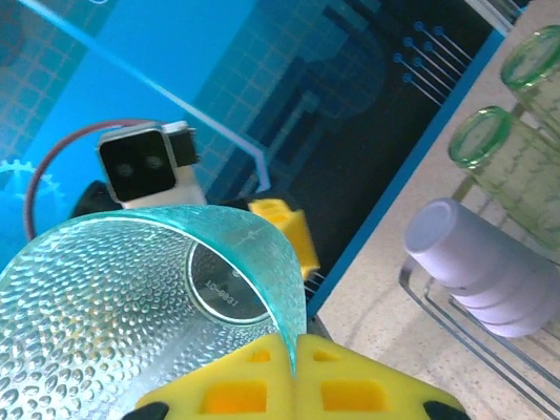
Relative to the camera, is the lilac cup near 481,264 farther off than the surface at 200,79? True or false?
False

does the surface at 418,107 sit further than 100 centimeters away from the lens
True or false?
False

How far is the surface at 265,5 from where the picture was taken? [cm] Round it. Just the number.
73

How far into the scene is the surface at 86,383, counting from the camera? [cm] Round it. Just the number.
12

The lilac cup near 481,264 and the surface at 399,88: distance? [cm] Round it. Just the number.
56

